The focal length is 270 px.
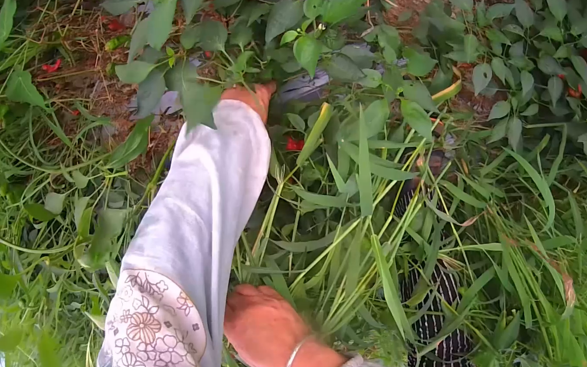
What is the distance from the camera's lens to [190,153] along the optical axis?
0.880ft

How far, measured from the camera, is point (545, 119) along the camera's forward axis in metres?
0.294

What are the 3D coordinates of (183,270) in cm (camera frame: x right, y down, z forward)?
(-8.3, 6.2, 17.9)

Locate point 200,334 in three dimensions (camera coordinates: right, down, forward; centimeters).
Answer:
(-7.1, 10.3, 15.8)

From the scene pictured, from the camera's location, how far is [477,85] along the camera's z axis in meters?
0.280

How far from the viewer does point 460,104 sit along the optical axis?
0.437m

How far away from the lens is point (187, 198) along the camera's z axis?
22.1cm

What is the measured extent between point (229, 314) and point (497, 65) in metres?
0.441

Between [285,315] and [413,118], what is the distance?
0.808ft

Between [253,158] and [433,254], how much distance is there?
28.5 cm

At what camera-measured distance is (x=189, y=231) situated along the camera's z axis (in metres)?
0.205

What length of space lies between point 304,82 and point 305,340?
15.67 inches

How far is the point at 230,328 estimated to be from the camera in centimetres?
23.2

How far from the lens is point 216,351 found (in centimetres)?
16.6

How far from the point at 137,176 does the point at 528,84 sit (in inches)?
29.50

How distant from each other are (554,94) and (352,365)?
40.4cm

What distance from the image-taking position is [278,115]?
0.435 metres

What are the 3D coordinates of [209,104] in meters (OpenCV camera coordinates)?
(-0.086, -0.078, 0.251)
